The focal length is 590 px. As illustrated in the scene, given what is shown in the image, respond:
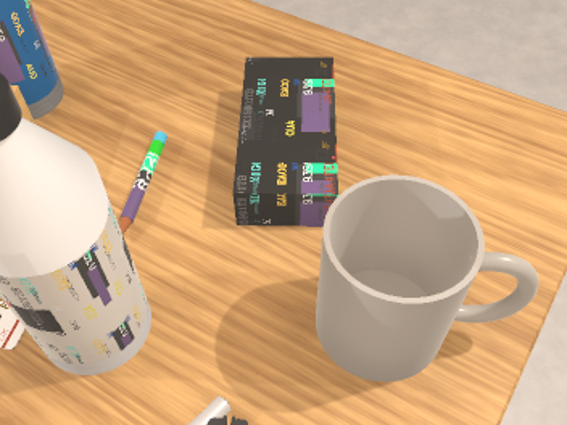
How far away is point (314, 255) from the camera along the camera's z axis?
1.281ft

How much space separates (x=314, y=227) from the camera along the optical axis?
0.40 m

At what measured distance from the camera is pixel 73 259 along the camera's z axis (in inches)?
10.16

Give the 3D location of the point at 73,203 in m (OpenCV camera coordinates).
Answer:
(-0.089, -0.004, 0.247)

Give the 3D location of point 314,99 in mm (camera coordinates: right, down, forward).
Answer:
(22, -81, 431)

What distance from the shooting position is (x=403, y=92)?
19.26 inches

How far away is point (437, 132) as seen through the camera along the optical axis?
46.1 cm

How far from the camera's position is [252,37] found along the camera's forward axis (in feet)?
1.76

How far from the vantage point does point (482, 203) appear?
16.42 inches

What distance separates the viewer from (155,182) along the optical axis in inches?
16.95

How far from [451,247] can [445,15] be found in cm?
191.4
